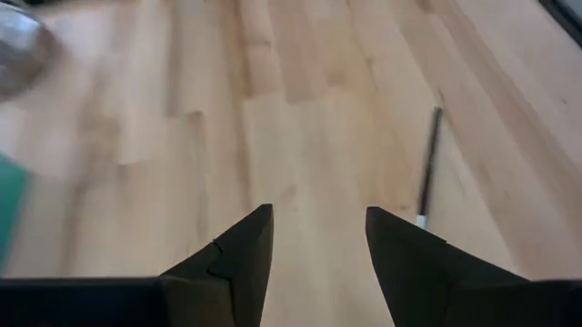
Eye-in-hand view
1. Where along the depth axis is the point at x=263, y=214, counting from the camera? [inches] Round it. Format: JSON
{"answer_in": 4}
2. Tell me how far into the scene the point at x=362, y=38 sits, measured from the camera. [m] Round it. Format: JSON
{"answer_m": 0.32}
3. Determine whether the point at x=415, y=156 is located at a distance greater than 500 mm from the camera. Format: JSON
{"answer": false}
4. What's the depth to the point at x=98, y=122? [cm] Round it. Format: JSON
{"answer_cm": 32}
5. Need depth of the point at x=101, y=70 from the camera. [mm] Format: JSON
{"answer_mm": 361}
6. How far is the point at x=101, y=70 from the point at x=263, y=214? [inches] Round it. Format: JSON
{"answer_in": 15}
